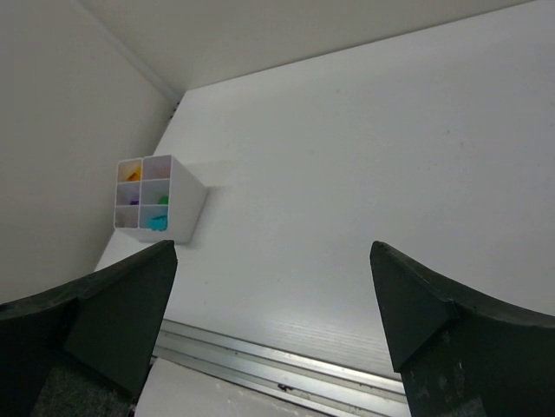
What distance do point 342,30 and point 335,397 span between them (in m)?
0.748

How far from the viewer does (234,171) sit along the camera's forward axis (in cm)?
79.9

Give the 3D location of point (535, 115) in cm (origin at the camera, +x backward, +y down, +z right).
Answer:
(-52.0, -14.1, 38.7)

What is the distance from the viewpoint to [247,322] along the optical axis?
0.582 m

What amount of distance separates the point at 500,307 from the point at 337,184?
0.563m

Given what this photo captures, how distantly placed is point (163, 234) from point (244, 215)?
7.10 inches

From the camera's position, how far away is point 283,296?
574mm

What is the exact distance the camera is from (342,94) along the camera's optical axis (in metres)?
0.752

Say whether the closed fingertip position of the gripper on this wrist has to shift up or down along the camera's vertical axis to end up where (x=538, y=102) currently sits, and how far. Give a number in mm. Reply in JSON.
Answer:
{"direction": "up", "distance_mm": 181}

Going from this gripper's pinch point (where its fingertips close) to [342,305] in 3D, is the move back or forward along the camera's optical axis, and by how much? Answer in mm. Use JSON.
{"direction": "forward", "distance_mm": 368}

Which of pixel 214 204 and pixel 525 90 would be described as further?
pixel 214 204

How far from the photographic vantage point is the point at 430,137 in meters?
0.590

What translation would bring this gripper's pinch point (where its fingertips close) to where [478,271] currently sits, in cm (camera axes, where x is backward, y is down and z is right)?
(-30.2, 6.8, 26.4)

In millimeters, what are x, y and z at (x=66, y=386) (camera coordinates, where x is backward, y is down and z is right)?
(-77, 41, -50)

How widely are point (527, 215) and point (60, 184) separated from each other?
0.988 metres

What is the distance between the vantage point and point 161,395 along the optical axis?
58.5 cm

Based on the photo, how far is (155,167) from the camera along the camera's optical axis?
761 mm

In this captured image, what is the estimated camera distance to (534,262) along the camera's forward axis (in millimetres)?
425

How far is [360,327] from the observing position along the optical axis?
0.490m

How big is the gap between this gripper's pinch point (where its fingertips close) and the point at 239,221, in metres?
0.567

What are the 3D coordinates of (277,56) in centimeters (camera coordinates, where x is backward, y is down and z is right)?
(-90.5, -40.0, -2.2)

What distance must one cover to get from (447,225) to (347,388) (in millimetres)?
272

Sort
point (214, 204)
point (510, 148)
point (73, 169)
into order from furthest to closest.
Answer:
point (73, 169) → point (214, 204) → point (510, 148)

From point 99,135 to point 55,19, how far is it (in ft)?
0.981

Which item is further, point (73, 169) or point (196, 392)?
point (73, 169)

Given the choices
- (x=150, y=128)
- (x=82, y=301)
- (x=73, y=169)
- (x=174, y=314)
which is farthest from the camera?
(x=150, y=128)
